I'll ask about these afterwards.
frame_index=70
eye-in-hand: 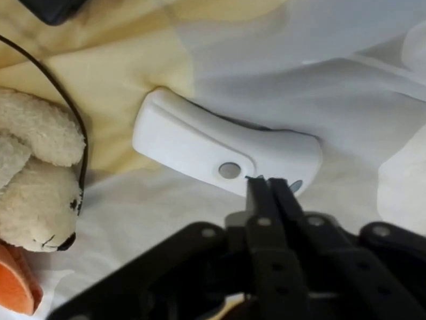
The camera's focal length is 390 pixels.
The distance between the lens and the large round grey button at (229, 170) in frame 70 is 266 mm.
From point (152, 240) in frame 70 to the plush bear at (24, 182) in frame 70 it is 138 mm.
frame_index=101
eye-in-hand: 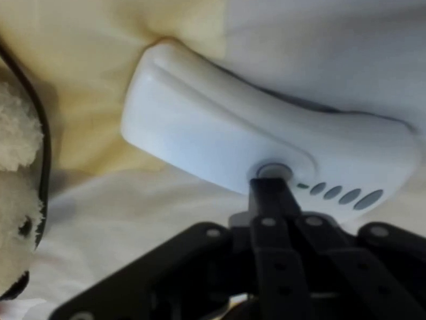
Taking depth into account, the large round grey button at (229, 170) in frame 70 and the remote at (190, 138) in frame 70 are 36 mm apart.
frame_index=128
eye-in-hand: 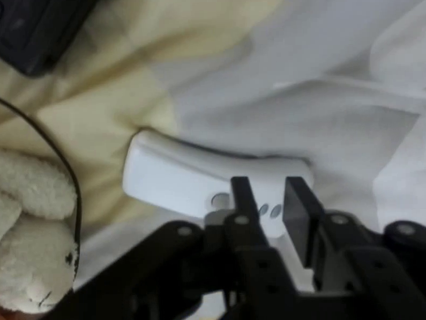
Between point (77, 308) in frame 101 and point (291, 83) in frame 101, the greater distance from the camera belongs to point (291, 83) in frame 101.
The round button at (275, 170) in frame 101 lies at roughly 162 mm from the camera.
